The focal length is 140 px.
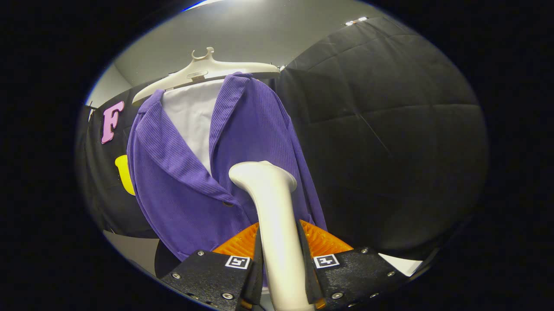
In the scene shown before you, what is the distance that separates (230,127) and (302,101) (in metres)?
0.742

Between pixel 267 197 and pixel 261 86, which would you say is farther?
pixel 261 86

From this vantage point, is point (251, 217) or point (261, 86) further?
point (261, 86)

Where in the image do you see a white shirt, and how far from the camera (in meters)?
(192,116), 0.207 meters

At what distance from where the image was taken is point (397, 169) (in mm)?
392

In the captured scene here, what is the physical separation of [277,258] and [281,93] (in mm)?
1173

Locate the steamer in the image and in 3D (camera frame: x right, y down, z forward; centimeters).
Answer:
(272, 216), at (-0.7, 5.6, 11.7)

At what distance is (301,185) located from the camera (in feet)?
0.864

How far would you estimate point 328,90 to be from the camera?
61.1cm

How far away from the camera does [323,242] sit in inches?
3.53

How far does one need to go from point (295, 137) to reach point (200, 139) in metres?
0.175

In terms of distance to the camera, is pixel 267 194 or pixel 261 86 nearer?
pixel 267 194

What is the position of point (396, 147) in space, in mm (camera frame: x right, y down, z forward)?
(419, -57, 384)

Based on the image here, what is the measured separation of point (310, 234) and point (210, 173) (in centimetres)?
17.6

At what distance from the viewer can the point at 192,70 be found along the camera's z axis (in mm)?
204

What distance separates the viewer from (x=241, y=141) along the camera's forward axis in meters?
0.218

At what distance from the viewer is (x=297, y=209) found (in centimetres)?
25.2

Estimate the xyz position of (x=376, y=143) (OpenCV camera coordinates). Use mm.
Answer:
(372, -79, 459)

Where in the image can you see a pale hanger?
(207,71)

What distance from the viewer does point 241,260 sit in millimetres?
62

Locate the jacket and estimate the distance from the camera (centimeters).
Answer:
[239,144], 21.7 centimeters
